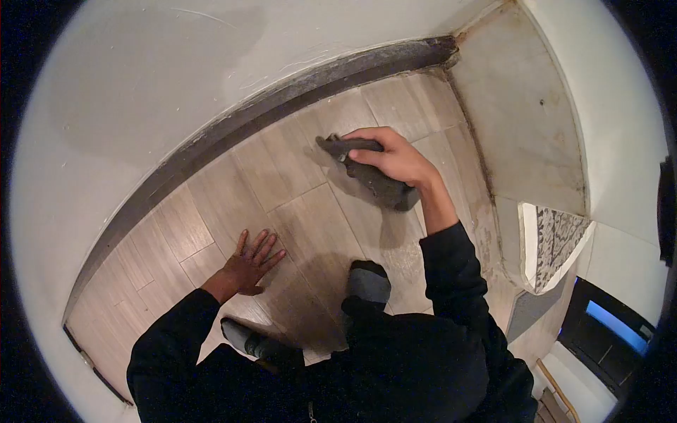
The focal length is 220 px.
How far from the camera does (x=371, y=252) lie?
1.618 ft

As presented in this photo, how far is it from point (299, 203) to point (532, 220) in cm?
60.7

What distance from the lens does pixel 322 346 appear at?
474 mm

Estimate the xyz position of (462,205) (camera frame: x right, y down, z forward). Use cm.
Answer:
(31.1, -1.6, 50.1)

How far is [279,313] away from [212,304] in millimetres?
227

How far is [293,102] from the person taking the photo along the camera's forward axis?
0.368m

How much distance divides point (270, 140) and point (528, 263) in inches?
30.11

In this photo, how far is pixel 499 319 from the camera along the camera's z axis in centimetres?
62.7

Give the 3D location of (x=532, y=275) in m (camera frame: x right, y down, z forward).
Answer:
(0.607, 0.205, 0.468)

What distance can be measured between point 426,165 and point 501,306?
735 millimetres

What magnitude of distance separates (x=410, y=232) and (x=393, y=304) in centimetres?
20.0

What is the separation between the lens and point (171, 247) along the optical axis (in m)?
0.434

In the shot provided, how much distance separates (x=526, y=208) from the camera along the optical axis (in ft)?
1.338

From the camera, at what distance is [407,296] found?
1.702 ft

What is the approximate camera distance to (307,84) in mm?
332

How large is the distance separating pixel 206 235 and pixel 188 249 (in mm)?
78

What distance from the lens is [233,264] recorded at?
0.389 metres

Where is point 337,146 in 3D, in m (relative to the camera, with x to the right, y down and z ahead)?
(-0.008, -0.101, 0.329)
